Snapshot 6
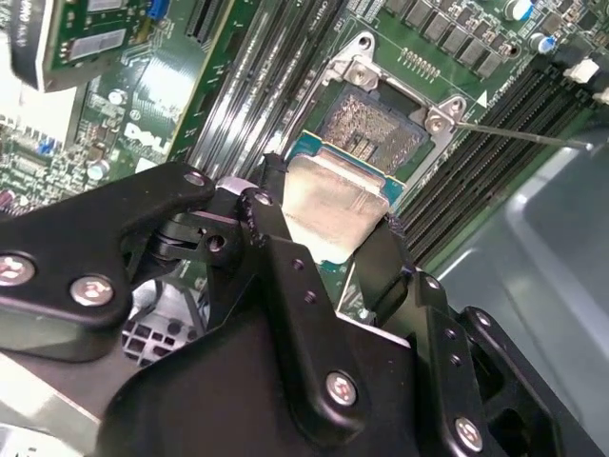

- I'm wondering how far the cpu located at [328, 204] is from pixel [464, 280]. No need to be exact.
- ~123 millimetres
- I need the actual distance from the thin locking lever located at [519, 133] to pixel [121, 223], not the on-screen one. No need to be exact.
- ~195 millimetres
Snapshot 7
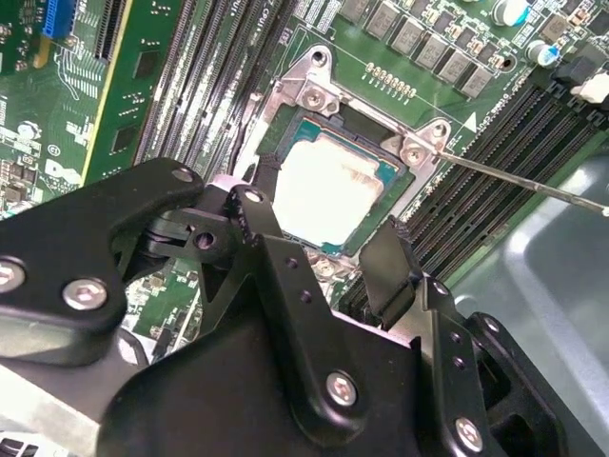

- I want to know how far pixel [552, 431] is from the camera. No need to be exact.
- ~82 millimetres
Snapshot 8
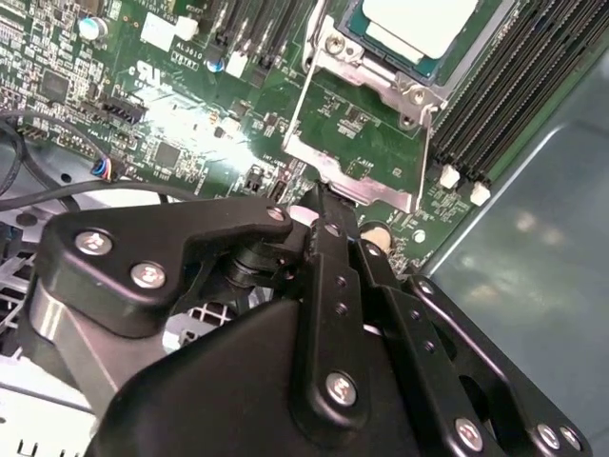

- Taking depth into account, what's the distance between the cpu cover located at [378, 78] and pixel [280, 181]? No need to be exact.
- ~68 millimetres
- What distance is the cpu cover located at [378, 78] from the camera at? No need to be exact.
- ~175 millimetres
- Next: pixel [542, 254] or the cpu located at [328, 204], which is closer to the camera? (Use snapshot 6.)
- The cpu located at [328, 204]
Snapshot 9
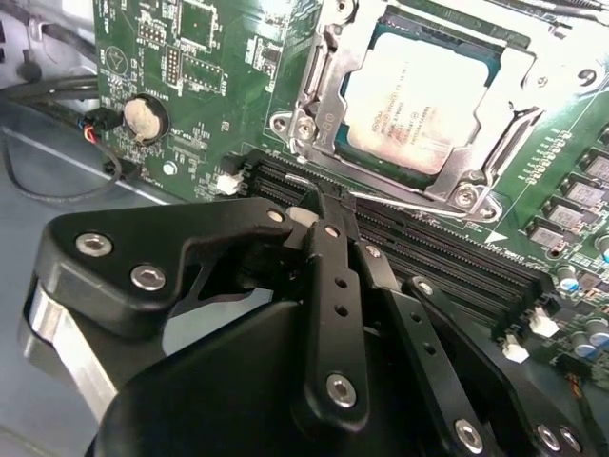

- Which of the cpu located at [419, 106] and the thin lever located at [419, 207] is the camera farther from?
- The thin lever
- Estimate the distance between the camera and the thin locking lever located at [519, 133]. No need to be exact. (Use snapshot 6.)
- ~193 millimetres
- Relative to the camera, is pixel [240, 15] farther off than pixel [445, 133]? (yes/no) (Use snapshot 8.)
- No
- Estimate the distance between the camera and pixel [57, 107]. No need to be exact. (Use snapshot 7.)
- ~152 millimetres
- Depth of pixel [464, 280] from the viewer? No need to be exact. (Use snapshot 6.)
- ~224 millimetres
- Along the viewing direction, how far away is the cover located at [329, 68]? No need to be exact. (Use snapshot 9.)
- ~138 millimetres
